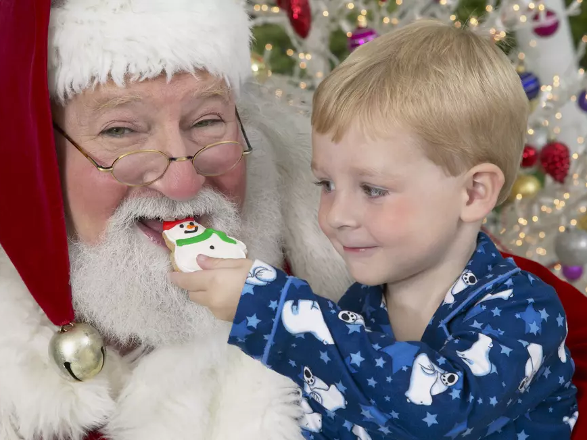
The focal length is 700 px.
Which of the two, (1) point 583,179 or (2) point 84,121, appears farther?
(1) point 583,179

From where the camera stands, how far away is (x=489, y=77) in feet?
4.74

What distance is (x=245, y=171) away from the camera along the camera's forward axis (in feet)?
5.67

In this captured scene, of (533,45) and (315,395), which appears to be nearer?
(315,395)

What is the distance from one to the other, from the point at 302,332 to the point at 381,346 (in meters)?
0.15

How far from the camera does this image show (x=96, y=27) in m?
1.44

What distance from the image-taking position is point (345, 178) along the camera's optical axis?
1.43 meters

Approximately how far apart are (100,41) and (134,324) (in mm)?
627

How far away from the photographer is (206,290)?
54.5 inches

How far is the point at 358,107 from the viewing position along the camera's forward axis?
1.41 m

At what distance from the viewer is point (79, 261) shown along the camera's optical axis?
63.1 inches

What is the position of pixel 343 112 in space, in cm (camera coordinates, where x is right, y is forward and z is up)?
(10, 142, 22)

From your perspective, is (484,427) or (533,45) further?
(533,45)

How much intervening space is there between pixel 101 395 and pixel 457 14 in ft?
11.3

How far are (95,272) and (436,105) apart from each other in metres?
0.83

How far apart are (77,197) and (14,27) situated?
374 millimetres

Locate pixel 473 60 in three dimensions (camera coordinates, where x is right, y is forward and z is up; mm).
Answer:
(374, 1450, 331)

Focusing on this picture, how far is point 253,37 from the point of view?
1744 mm

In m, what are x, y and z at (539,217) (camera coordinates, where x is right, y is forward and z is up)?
(1.14, 3.23, 0.01)

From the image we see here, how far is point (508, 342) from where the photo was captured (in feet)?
4.35

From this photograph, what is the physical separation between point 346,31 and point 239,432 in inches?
75.8
